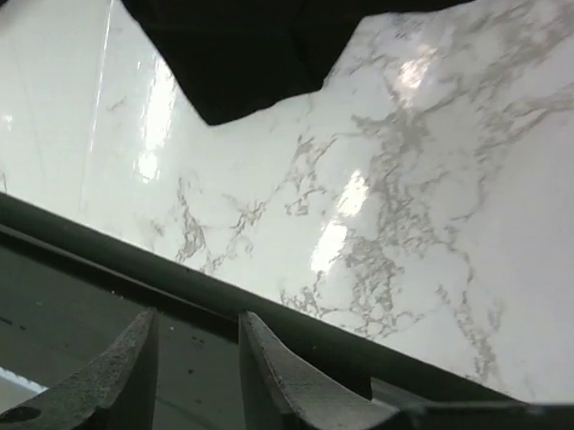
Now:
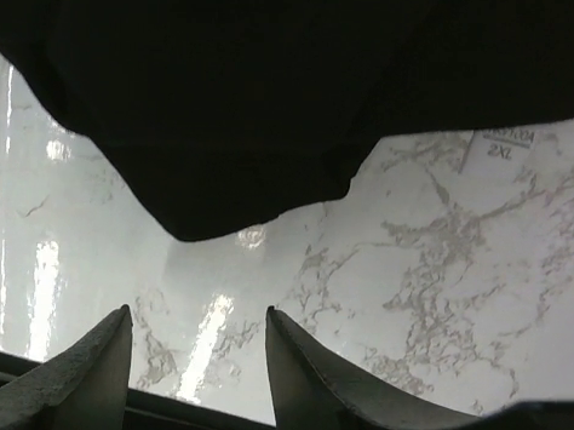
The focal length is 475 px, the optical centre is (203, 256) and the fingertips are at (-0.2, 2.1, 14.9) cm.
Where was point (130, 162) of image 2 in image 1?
[173, 50]
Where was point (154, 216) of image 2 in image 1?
[191, 102]
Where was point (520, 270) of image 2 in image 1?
[459, 158]
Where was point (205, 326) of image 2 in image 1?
[226, 204]
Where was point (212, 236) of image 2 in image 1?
[230, 120]
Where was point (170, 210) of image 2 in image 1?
[202, 94]
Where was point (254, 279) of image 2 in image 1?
[262, 161]
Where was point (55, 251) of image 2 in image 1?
[127, 138]
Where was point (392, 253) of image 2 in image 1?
[361, 142]
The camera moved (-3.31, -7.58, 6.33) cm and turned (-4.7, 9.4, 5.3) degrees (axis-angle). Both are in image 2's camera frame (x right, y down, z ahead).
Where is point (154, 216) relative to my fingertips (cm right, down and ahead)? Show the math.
Same point in image 1: (191, 102)
Lens distortion: small
With the camera's turn undone = (191, 102) rotated by (4.7, -9.4, -5.3) degrees = (93, 60)
Shift in y = 60 - 216 = -156 px
Pixels from centre = 60 - 256 = -196 px
Depth = (focal length * move down - pixels from centre * move ahead) / shift = (475 * (-7.58) - (-196) * 6.33) / (-156) = (-3600.5 - (-1240.68)) / (-156) = -2359.82 / (-156) = 15.1 cm
Right of the camera = (x - centre x) * depth / focal length = (154 - 203) * 15.1 / 475 = -1.6 cm
Down from the camera = (y - centre y) * depth / focal length = (216 - 256) * 15.1 / 475 = -1.3 cm
From the fingertips = (right, down, depth) - fingertips = (-1.6, -1.3, 15.1) - (-0.2, 2.1, 14.9) = (-1.4, -3.4, 0.2) cm
Between the fingers? no
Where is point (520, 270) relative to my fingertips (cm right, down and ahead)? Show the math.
Same point in image 1: (459, 158)
Lens distortion: small
With the camera's turn undone = (459, 158) rotated by (4.7, -9.4, -5.3) degrees = (359, 106)
Shift in y = 106 - 270 = -164 px
Pixels from centre = 106 - 256 = -150 px
Depth = (focal length * move down - pixels from centre * move ahead) / shift = (475 * (-7.58) - (-150) * 6.33) / (-164) = (-3600.5 - (-949.5)) / (-164) = -2651 / (-164) = 16.2 cm
Right of the camera = (x - centre x) * depth / focal length = (520 - 203) * 16.2 / 475 = 10.8 cm
Down from the camera = (y - centre y) * depth / focal length = (270 - 256) * 16.2 / 475 = 0.5 cm
From the fingertips = (right, down, depth) - fingertips = (10.8, 0.5, 16.2) - (-0.2, 2.1, 14.9) = (11.0, -1.6, 1.3) cm
Between the fingers? no
